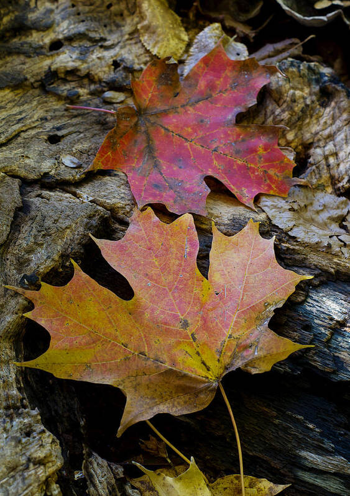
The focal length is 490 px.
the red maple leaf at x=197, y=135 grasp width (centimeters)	8.0
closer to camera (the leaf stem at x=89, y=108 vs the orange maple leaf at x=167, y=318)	orange maple leaf
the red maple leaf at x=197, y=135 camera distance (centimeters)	22.1
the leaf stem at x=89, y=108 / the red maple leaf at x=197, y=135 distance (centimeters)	5.8
